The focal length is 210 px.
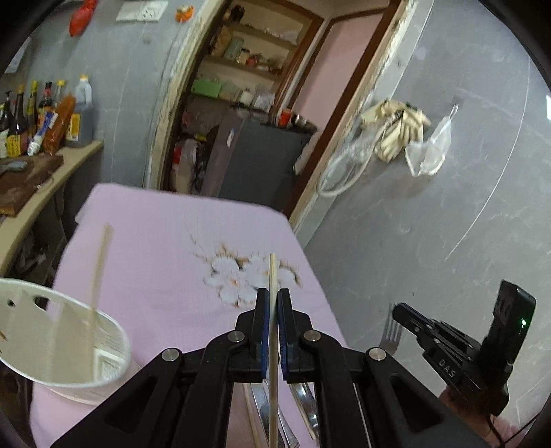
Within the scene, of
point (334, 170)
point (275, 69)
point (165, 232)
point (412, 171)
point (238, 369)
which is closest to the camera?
point (238, 369)

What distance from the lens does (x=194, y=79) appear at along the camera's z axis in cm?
116.4

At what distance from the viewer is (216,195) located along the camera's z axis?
1282 millimetres

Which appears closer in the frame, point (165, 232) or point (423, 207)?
point (165, 232)

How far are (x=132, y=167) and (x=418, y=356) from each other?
4.026 ft

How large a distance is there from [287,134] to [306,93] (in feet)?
2.166

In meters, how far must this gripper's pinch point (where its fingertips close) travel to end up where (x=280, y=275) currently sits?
0.270

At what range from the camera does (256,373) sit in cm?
6.2

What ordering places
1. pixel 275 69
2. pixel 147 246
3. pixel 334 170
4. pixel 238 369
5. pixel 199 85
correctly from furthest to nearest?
1. pixel 275 69
2. pixel 199 85
3. pixel 334 170
4. pixel 147 246
5. pixel 238 369

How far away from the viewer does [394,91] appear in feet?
2.174

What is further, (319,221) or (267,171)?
(267,171)

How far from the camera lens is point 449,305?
1.506ft

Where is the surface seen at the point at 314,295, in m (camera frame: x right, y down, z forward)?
(0.083, 0.106, 0.396)

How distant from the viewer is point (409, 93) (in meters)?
0.589

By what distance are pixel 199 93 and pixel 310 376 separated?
6.348ft

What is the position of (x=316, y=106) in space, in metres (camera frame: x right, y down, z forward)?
(0.312, -0.943, 1.261)

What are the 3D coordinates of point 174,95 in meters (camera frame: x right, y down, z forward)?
(-0.326, -0.484, 0.534)

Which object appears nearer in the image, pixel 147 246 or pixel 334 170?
pixel 147 246

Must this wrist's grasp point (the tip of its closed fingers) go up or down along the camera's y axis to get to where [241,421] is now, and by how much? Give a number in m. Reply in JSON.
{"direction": "down", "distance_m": 0.174}

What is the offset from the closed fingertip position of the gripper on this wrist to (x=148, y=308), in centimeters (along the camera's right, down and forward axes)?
(-16.7, 5.7, 11.1)

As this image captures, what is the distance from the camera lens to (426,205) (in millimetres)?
574

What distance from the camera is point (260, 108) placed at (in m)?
1.623

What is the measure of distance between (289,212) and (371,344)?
769 millimetres

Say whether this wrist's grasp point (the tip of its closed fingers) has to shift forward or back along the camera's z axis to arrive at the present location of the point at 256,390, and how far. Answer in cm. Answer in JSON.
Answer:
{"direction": "forward", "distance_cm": 8.6}

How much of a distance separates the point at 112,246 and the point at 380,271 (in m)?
0.825

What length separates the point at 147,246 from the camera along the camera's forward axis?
1.036 ft

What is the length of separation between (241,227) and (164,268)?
20.3 cm
